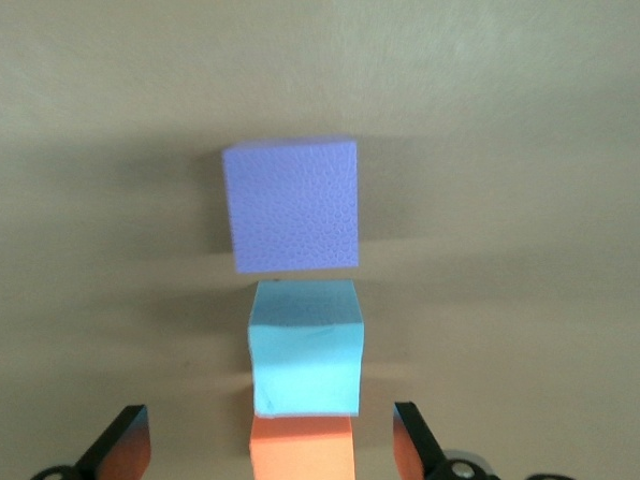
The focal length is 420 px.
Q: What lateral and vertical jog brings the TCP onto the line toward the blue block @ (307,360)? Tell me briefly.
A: Needs 1.6 cm to the right and 0.0 cm up to point at the blue block @ (307,360).
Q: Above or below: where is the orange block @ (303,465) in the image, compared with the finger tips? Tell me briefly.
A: In the image, the orange block @ (303,465) is below the finger tips.
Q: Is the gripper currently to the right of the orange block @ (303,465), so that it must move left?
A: No.
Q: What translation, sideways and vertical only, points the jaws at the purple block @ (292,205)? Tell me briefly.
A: Approximately 0.8 cm to the right and 8.1 cm up.
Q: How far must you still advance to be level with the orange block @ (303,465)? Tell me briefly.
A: About 7.8 cm along the axis.
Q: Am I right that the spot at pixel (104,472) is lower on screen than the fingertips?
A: Yes.
